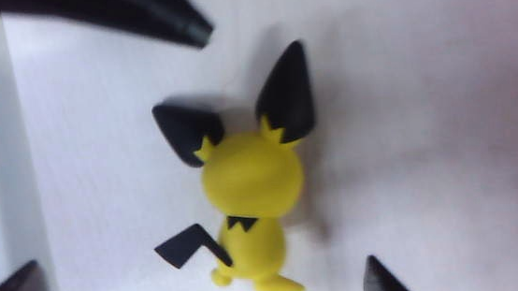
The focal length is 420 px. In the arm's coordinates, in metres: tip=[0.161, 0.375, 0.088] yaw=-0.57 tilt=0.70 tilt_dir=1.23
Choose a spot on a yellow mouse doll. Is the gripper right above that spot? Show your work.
Yellow mouse doll: pixel (252, 173)
Spot straight below the gripper: (235, 239)
Error right in the picture ≈ 0.006 m
Error up in the picture ≈ 0.018 m
Picture right, in the arm's axes = (cos(yaw), sin(yaw)) = (cos(-0.57), sin(-0.57)) = (0.842, -0.540)
Picture up, in the arm's axes = (-sin(yaw), cos(yaw)) = (0.540, 0.842)
Move = error right × picture right + error up × picture up = 0.006 × (0.842, -0.540) + 0.018 × (0.540, 0.842) = (0.015, 0.012) m
New position = tip + move = (0.161, 0.375) + (0.015, 0.012) = (0.176, 0.387) m
Length of the move = √(0.015² + 0.012²) = 0.019 m
Lined up (within 0.02 m)? 0.019 < 0.02, so yes
